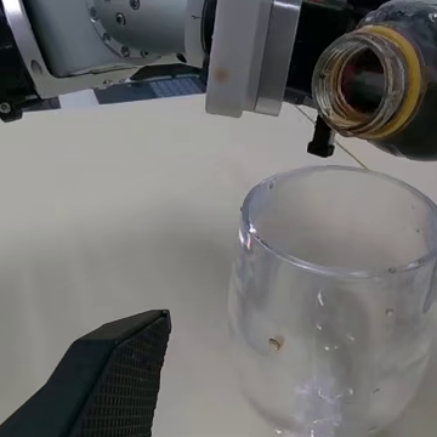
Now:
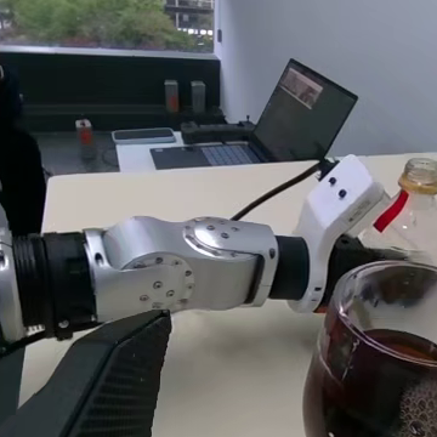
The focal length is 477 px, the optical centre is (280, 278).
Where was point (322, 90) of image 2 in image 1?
hidden
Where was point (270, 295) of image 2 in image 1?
moved
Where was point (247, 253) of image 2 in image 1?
moved
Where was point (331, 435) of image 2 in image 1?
moved
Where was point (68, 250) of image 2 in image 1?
moved
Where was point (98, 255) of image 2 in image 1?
moved
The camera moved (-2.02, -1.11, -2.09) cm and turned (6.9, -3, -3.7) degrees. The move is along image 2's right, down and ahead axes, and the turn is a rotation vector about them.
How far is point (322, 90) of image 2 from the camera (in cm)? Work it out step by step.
Match in image 1: hidden, so can't triangulate
Estimated depth ≈ 104.8 cm
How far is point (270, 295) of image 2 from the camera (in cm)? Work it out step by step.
Match in image 1: it moved, so can't triangulate
Estimated depth ≈ 34.5 cm
